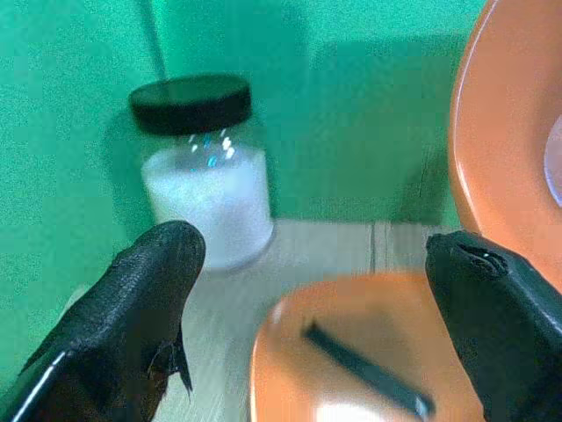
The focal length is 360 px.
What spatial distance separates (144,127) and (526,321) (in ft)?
0.861

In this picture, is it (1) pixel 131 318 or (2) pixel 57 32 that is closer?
(1) pixel 131 318

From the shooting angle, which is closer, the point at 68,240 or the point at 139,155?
the point at 68,240

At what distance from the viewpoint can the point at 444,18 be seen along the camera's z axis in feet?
0.914

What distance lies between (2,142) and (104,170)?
7.8 cm

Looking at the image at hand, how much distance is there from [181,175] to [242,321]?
0.126 meters

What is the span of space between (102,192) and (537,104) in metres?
0.314

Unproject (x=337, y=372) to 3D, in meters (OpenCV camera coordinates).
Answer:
(0.036, 0.107, 0.234)

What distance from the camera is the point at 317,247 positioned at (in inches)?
14.22

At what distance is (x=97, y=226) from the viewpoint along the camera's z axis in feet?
0.972

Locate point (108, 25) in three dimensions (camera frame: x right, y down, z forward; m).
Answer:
(-0.143, -0.151, 0.290)

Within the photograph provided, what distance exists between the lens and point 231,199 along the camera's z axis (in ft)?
0.980

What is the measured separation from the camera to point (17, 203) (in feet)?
0.773

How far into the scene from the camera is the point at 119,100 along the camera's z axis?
0.308m

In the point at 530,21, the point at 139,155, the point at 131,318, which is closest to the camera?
the point at 131,318

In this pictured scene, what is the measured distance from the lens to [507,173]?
0.637 feet

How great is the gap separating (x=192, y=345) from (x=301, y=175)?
0.195 m

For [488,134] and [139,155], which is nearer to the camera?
[488,134]

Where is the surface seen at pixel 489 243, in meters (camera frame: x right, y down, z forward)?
(0.048, 0.008, 0.082)

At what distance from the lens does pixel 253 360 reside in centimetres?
23.3

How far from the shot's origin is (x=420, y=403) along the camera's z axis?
21.4cm

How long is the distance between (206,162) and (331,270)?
0.150m

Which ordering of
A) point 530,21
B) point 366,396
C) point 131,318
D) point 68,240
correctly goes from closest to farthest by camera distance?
point 131,318
point 530,21
point 366,396
point 68,240
